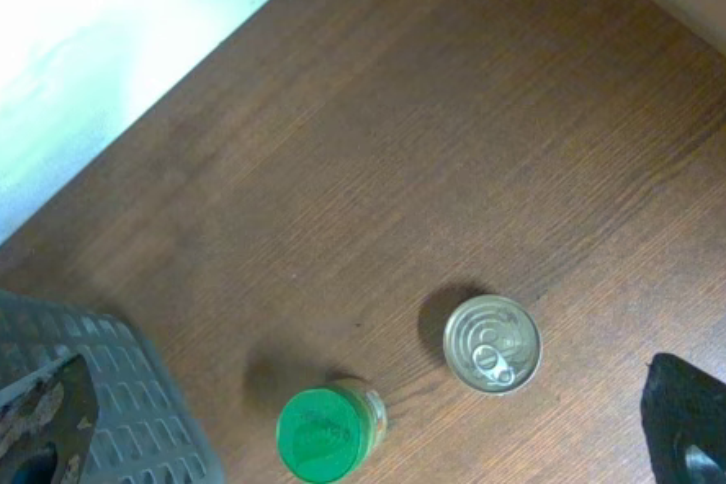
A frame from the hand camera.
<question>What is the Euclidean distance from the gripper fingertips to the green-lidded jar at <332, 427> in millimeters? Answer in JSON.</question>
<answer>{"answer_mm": 317}</answer>
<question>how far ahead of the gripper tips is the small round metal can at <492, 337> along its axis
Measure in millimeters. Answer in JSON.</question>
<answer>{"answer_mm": 260}</answer>
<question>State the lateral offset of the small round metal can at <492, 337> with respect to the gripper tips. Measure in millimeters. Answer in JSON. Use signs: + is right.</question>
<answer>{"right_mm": 93}</answer>
